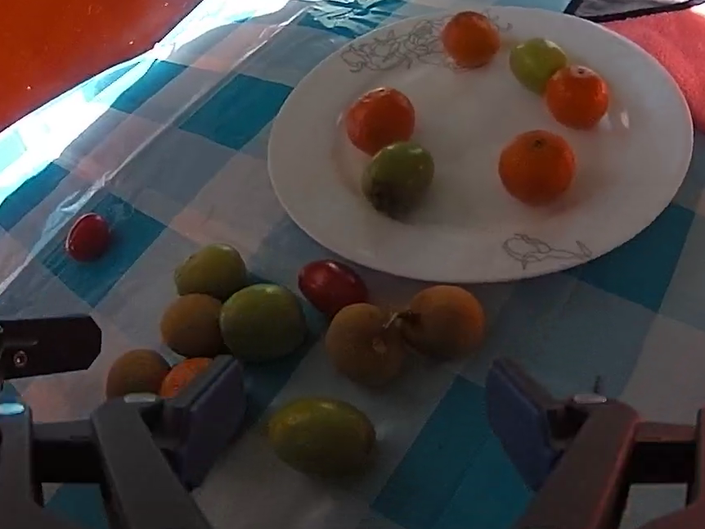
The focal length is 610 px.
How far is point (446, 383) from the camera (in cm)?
21.1
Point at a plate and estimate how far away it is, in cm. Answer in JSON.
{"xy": [648, 176], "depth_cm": 23.6}
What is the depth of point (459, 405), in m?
0.20
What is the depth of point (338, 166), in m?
0.29
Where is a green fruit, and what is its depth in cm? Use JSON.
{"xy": [323, 436], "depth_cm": 18.7}
